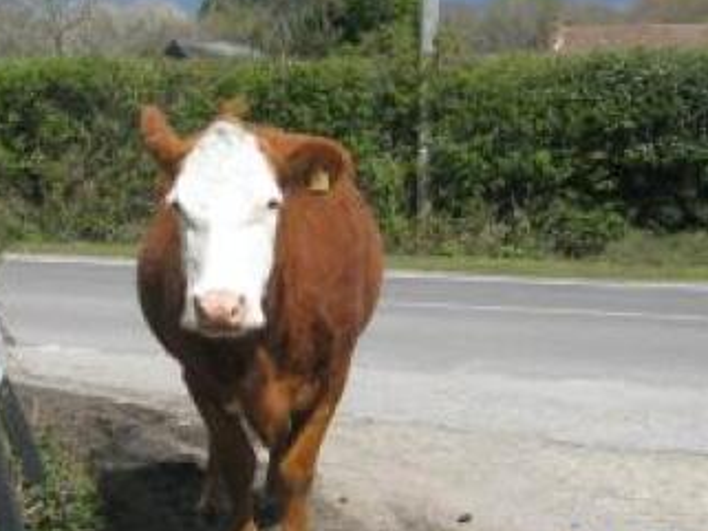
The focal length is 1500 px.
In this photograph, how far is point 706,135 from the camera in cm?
2133

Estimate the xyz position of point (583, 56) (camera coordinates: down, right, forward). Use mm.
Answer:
(-3068, 3348, 22198)

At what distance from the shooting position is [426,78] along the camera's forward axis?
874 inches

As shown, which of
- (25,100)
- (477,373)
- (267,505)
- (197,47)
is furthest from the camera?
(197,47)

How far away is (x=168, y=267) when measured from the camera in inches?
224

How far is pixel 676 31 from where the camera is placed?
1975 inches

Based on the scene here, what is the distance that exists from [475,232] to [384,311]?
7340 millimetres

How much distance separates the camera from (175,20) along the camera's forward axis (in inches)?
2227

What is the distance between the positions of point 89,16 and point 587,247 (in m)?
33.0

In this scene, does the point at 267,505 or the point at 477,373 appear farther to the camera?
the point at 477,373

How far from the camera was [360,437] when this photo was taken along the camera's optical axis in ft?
28.8

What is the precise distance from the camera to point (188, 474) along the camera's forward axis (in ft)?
24.5

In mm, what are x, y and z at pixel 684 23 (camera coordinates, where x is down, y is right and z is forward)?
(-9027, 12271, 56645)

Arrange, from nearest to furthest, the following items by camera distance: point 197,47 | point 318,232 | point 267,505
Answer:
point 318,232, point 267,505, point 197,47

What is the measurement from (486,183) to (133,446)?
14.9 metres

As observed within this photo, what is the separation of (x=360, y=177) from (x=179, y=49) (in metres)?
22.9

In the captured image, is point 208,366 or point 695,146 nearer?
point 208,366

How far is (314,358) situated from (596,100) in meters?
16.8

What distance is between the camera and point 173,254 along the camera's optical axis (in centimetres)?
565

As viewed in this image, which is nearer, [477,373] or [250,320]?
[250,320]

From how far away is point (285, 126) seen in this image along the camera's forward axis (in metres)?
23.2

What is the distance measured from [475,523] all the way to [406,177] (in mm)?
15611

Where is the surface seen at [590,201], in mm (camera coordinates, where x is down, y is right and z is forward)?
(-925, 3397, 21925)
